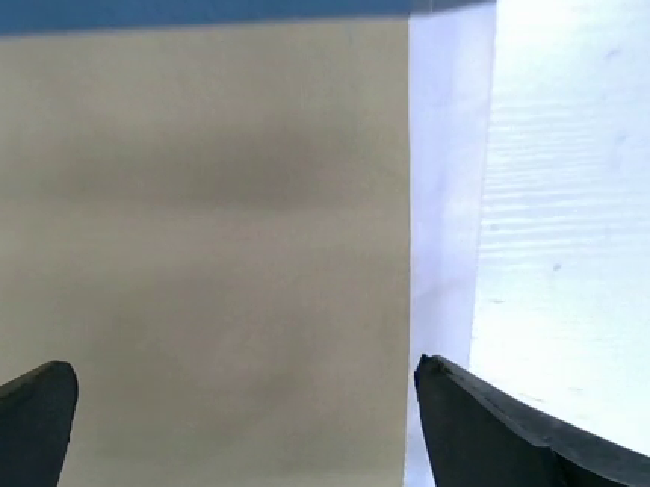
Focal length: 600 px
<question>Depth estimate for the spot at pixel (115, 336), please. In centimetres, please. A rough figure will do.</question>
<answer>22 cm.</answer>
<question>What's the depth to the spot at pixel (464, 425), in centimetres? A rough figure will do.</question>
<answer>Maybe 11 cm.</answer>
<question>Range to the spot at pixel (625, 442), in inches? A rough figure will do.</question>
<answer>Its depth is about 10 in.</answer>
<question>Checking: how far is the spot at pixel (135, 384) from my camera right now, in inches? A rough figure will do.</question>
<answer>That's 9 in.</answer>
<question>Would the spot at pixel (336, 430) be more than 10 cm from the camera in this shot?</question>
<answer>Yes</answer>
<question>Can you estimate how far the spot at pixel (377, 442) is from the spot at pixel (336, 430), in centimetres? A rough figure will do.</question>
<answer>That's roughly 2 cm.</answer>
